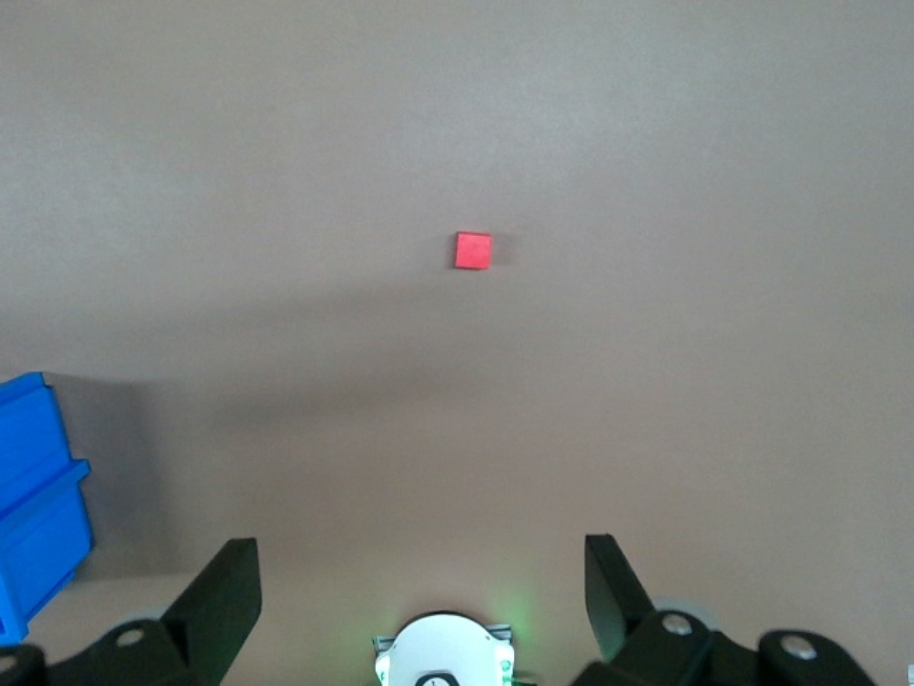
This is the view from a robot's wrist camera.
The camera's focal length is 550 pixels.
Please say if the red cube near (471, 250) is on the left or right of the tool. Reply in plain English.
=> To grasp the red cube near (471, 250), the jaws have to slide right.
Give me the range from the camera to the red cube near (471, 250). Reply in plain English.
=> The red cube near (471, 250) sits 22.7 inches from the camera.
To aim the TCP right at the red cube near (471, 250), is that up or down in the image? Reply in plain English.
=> In the gripper's camera frame, the direction toward the red cube near (471, 250) is up.
